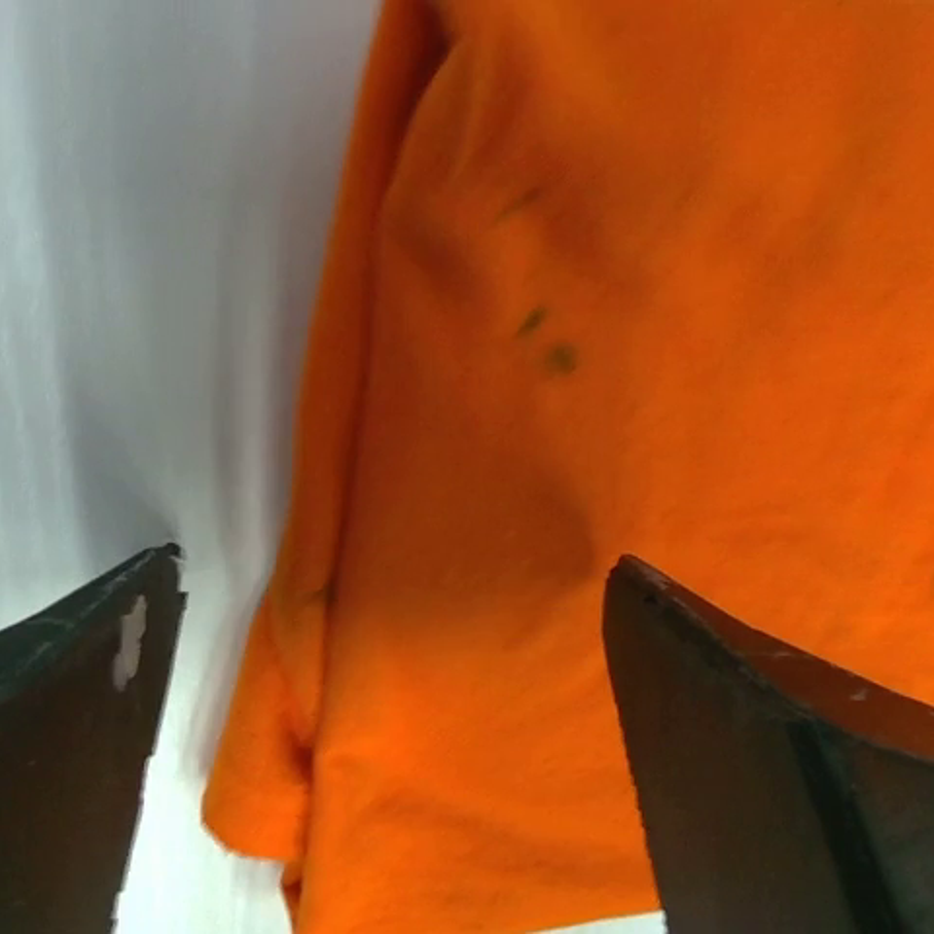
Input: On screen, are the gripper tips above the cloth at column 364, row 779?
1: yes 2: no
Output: 1: yes
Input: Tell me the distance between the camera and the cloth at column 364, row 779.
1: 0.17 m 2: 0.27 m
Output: 1: 0.17 m
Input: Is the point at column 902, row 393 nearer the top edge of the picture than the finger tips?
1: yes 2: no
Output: 1: yes
